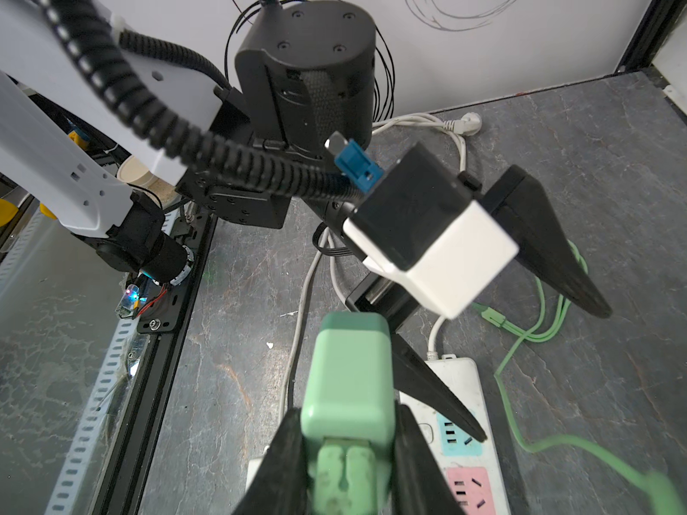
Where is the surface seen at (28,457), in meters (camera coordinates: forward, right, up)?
(0.390, -0.424, -0.252)

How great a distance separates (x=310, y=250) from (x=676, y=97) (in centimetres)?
58.5

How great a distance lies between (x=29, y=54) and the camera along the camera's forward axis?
14.5 cm

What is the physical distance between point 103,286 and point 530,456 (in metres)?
0.65

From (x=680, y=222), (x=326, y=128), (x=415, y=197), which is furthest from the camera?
(x=680, y=222)

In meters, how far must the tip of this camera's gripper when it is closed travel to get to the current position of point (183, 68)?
0.21

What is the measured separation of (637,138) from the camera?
0.39m

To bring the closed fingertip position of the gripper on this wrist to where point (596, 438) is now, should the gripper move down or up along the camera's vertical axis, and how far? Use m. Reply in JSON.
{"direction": "down", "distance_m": 0.105}

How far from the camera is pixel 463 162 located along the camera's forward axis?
43.2 cm

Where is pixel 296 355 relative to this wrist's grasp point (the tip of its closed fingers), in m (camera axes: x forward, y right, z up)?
(0.272, -0.059, -0.066)

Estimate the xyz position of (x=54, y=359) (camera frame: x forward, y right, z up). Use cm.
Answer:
(45.4, -45.4, -14.9)

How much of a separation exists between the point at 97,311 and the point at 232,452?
1.117 ft

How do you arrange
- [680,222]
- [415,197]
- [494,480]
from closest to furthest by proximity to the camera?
[415,197] → [494,480] → [680,222]

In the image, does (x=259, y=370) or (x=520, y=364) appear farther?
(x=259, y=370)

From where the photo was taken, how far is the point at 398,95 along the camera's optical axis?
0.55m

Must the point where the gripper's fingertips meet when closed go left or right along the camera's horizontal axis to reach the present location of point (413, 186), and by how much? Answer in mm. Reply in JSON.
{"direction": "right", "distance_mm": 21}

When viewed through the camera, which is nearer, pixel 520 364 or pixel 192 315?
pixel 520 364

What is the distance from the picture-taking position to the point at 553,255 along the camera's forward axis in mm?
145

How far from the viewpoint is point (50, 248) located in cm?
59.1

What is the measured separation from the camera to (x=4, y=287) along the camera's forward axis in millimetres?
570

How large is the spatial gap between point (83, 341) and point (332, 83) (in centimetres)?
55.7

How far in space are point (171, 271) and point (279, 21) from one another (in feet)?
1.30

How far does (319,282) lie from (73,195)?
0.28 m

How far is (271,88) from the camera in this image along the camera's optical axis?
5.63 inches

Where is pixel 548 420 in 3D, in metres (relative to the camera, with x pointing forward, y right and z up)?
(0.277, 0.198, -0.147)

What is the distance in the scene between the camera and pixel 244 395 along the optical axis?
36.0 cm

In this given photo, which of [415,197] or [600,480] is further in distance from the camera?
[600,480]
